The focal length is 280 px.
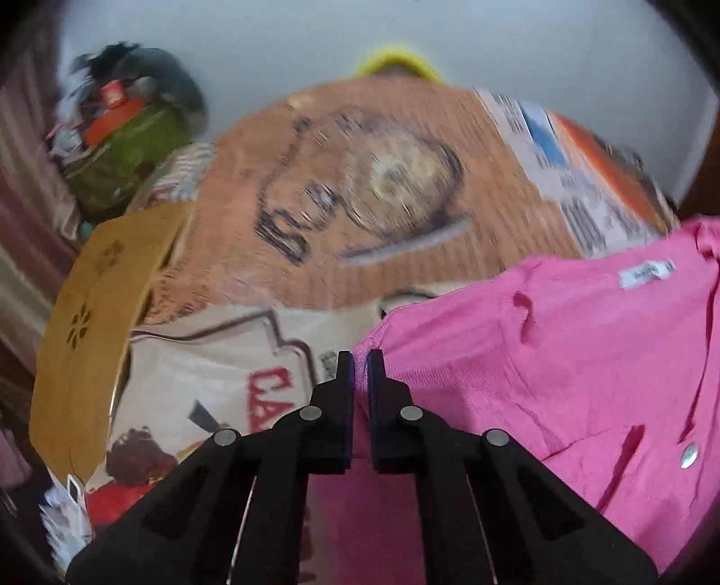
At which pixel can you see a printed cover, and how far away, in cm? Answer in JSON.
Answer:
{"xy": [360, 202], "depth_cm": 26.7}

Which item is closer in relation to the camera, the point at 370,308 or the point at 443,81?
the point at 370,308

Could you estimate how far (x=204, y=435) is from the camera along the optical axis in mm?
161

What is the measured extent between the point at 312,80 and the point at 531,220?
3.573 feet

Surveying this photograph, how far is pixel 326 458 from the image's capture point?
2.44 inches

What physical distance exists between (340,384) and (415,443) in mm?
35

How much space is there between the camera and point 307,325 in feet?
0.712

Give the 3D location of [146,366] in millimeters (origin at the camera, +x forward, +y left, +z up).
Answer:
(175, 181, -64)

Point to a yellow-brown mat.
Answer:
(90, 315)

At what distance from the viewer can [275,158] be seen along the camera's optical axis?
29.4cm

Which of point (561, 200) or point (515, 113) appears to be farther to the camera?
point (515, 113)

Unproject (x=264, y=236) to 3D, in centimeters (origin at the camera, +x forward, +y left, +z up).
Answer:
(24.8, 9.2, 5.1)

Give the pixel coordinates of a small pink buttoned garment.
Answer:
(562,360)

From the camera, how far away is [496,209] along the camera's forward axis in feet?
0.714

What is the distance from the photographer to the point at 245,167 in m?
0.299

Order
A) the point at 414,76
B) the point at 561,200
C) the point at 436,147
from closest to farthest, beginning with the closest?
the point at 561,200
the point at 436,147
the point at 414,76

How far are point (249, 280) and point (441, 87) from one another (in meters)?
0.408

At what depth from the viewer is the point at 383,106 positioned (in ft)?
1.002

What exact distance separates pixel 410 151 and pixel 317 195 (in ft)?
0.357

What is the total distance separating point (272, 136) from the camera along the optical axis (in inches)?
11.87
